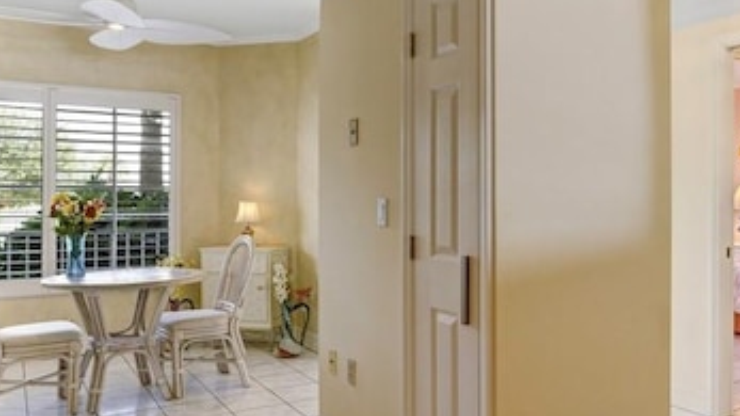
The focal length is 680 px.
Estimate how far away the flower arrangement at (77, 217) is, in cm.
437.3
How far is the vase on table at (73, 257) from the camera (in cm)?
431.6
